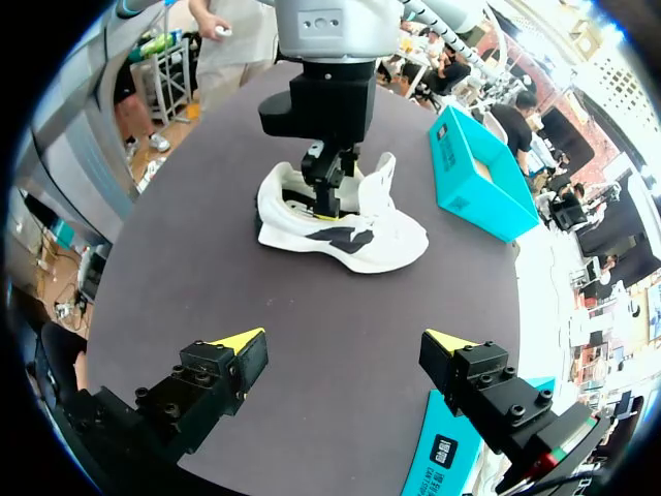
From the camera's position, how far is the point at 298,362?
283 millimetres

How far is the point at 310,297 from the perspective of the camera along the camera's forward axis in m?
0.324

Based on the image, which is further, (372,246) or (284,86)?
(284,86)

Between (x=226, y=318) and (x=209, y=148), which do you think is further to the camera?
(x=209, y=148)

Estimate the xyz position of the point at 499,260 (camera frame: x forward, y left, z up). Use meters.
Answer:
(0.500, -0.432, -0.019)

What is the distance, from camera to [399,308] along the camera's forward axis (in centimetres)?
36.0

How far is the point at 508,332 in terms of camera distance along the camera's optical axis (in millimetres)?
421

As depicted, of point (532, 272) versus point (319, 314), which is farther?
point (532, 272)

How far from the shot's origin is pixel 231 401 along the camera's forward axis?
63 mm

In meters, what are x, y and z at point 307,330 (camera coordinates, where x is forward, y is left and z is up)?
(0.304, 0.056, -0.112)

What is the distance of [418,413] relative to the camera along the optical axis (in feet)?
0.962

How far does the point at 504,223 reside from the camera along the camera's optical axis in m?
0.471

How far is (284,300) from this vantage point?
1.021ft

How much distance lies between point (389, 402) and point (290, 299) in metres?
0.235

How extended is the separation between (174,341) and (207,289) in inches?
4.01

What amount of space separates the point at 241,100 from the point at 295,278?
1.778 ft

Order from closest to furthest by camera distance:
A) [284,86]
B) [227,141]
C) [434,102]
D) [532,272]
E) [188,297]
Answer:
[188,297] → [227,141] → [284,86] → [532,272] → [434,102]

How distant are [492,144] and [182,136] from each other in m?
2.005

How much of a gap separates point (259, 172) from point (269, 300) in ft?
0.814

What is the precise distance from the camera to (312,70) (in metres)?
0.126

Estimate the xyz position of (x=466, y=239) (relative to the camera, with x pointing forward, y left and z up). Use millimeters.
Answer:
(481, -300, 37)

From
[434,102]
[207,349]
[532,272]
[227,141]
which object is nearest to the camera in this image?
[207,349]

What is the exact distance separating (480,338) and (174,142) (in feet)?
6.918
